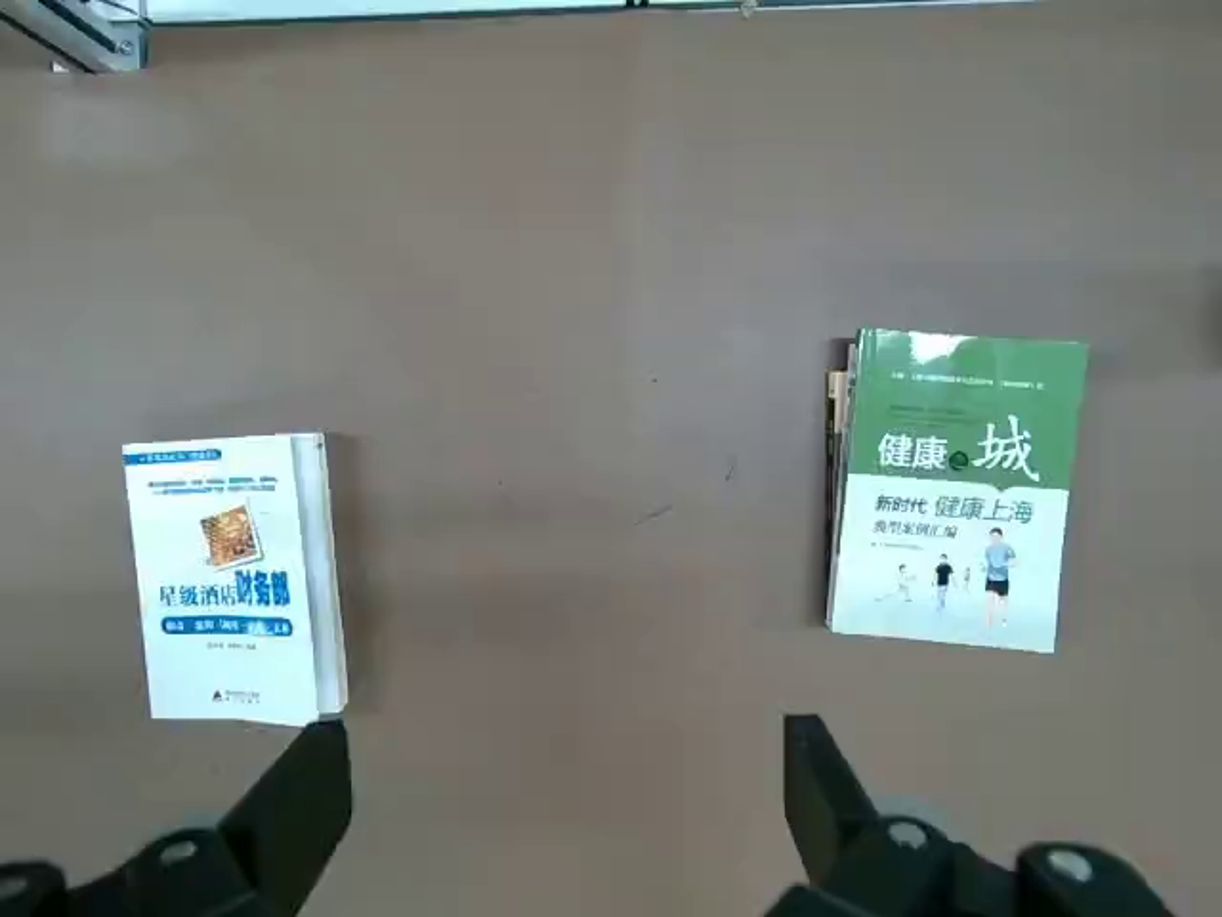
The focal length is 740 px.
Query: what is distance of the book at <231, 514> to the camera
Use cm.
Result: 60
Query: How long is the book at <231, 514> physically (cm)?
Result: 23
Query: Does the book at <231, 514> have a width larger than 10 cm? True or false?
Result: True
